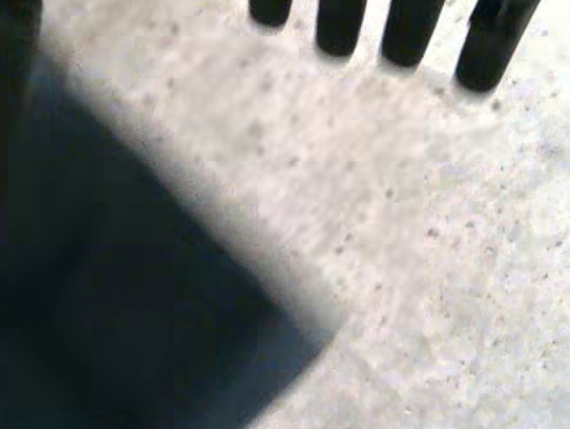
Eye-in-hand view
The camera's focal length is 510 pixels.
Give me the range from the camera to point [551, 423].

About 50.6 cm from the camera.

How far is point [551, 423] to point [316, 304]?

My estimate is 25.7 cm.

Point [333, 371] is how far from the camera?

Roughly 47.9 cm from the viewpoint.

